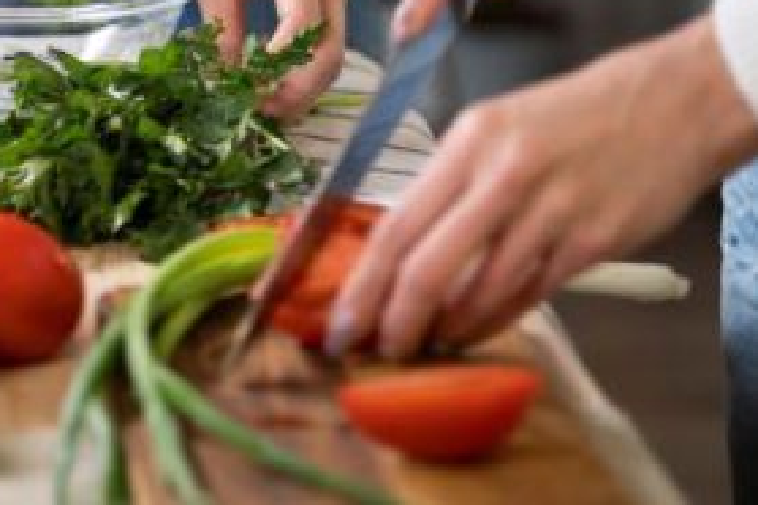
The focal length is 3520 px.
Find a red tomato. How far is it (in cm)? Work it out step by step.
Pixel: (441, 408)
Opposite edges: (346, 414), (536, 395)
Size in the image = sqrt((536 - 346)^2 + (414 - 395)^2) = 191 px
Physical size: about 7.6 cm
Distance = focal length * physical size / size in the image = 3520 * 7.6 / 191 = 140.1 cm
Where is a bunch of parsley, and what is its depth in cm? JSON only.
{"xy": [142, 142], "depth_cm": 170.8}
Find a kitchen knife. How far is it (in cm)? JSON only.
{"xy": [376, 123], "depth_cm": 155.8}
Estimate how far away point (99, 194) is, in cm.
168.1
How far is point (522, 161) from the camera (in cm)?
141.1
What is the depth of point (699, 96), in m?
1.41
